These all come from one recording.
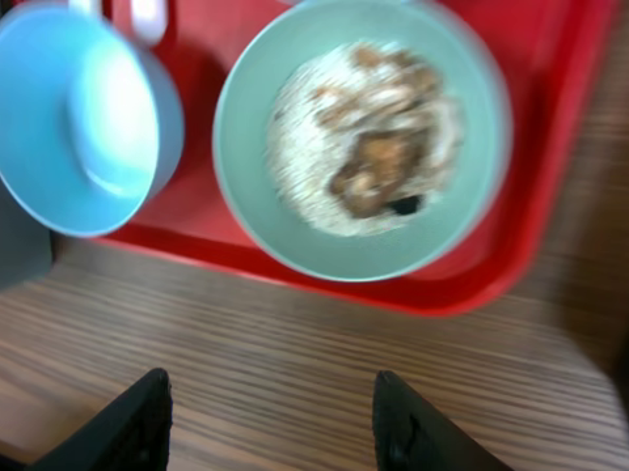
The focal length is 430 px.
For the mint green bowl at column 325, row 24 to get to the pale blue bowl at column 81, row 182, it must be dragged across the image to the left.
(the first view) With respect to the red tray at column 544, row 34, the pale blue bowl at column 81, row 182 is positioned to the left in the frame.
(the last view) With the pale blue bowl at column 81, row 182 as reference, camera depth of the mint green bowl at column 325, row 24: closer.
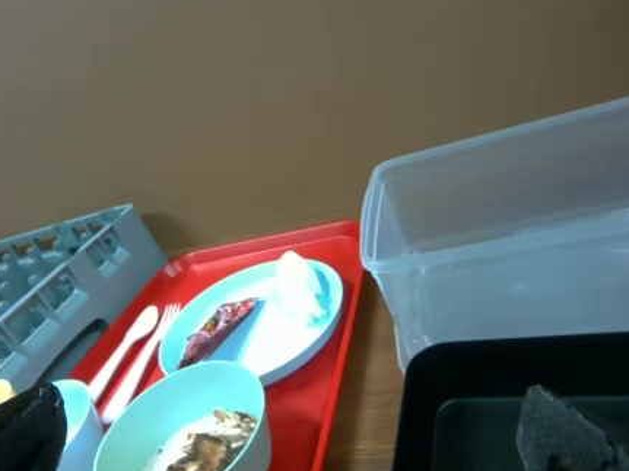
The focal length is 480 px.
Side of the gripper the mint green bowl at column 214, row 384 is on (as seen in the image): left
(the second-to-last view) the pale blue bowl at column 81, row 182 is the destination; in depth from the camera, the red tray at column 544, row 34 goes farther
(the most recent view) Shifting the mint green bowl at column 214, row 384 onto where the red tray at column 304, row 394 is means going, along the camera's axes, 7 cm right, 1 cm down and 0 cm back.
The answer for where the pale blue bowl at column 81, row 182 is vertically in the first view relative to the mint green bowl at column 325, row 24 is down.
